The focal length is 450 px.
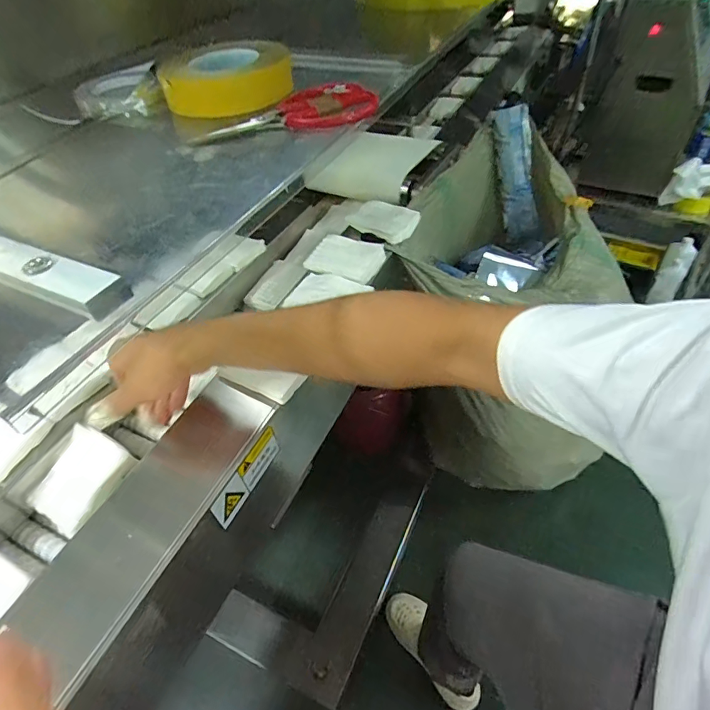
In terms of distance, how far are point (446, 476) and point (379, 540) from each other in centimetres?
25.6

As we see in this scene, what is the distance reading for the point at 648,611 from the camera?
1.891ft

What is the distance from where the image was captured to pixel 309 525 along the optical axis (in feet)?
4.08

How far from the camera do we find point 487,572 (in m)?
0.73

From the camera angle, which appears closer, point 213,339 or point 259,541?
point 213,339

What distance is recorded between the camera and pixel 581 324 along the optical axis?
0.32 metres

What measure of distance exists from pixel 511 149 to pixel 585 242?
0.26m

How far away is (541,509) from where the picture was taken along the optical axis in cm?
115.0

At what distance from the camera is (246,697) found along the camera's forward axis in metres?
1.07

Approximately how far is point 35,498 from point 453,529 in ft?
3.27

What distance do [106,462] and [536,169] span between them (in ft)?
3.42

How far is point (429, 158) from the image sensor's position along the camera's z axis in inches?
35.43

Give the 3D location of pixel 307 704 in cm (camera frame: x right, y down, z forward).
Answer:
(-11.1, 80.7, 104.2)

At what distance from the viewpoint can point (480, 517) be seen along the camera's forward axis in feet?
3.93

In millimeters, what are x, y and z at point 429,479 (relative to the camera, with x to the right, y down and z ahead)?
(203, 337, 1221)

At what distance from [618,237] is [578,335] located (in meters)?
1.89

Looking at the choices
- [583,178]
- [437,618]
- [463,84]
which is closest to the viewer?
[437,618]

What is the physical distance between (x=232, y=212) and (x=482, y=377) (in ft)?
0.82

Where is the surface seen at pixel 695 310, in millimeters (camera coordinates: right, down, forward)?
(205, -27, 272)

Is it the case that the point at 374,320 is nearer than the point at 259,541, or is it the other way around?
the point at 374,320

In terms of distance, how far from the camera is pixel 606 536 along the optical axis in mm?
1085

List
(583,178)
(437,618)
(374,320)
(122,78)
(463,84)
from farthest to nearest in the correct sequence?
(583,178) > (463,84) > (437,618) > (122,78) > (374,320)
